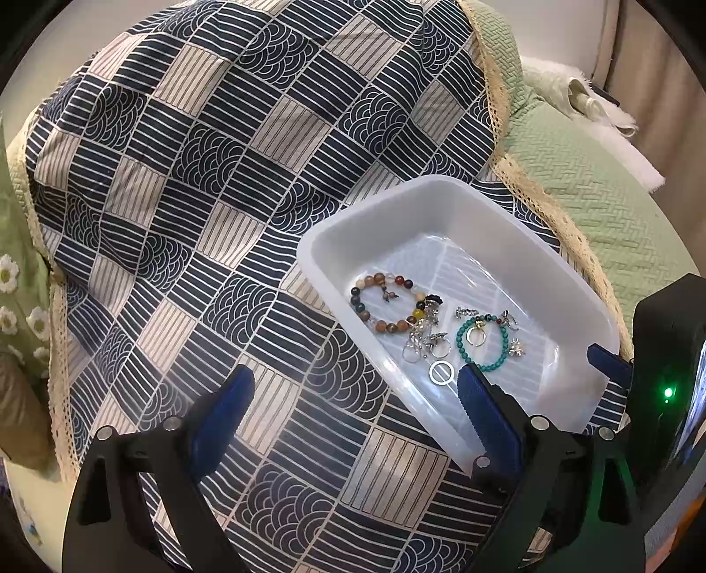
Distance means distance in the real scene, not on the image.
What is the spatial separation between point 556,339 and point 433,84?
0.356 meters

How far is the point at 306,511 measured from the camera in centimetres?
17.3

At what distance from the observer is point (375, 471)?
19.2 centimetres

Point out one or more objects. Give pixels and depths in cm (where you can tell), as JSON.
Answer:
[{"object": "white plastic tray", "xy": [397, 199], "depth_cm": 27.5}, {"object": "gold ring", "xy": [441, 373]}, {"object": "brown mixed-bead bracelet", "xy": [375, 320]}, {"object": "turquoise bead bracelet", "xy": [494, 364]}]

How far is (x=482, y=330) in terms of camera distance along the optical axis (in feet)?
0.833

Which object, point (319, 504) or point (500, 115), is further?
point (500, 115)

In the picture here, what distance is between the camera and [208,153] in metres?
0.251

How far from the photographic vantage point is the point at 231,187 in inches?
11.43

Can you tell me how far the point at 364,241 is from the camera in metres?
0.280

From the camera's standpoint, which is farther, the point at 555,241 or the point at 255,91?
the point at 555,241

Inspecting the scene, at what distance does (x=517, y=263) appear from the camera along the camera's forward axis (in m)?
0.256

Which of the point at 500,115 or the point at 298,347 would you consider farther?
the point at 500,115

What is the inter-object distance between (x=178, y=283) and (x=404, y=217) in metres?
0.295

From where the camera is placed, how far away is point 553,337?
238mm

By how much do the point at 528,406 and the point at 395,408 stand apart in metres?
0.136

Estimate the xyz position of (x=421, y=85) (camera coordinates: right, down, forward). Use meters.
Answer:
(0.091, -0.275, 0.274)

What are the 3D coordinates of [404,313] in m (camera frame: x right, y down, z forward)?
(0.053, 0.020, 0.269)

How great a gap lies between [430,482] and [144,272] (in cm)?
42.2
